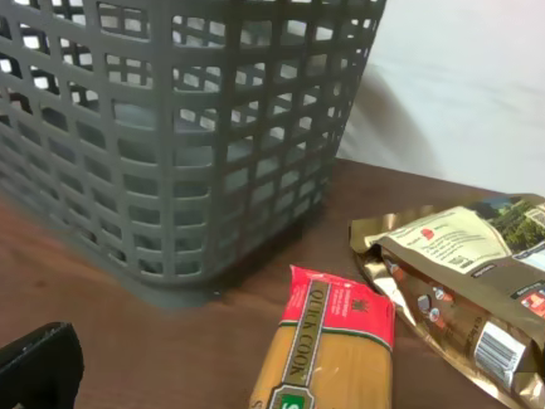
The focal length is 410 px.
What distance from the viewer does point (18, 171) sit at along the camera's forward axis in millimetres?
353

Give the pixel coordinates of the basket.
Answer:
(190, 123)

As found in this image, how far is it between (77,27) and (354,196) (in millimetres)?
384

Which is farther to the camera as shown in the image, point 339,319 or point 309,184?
point 309,184

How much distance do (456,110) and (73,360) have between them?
0.570 metres

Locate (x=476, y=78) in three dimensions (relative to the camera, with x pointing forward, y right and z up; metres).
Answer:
(0.524, 0.275, 0.170)

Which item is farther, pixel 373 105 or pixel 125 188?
pixel 373 105

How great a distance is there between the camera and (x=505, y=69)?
50.9 centimetres

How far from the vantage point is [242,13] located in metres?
0.198

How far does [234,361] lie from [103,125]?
0.588 feet

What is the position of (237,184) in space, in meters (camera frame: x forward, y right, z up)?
(0.294, -0.024, 0.014)

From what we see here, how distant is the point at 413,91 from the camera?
55.4cm

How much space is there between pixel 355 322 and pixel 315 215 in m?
0.196

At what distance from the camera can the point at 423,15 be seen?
508 millimetres

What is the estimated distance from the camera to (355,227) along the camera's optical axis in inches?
14.88

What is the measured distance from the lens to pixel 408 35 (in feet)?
1.718

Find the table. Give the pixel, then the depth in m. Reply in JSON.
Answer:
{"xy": [203, 363], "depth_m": 0.292}

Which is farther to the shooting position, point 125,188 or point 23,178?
point 23,178

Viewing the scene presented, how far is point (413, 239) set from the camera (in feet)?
1.135
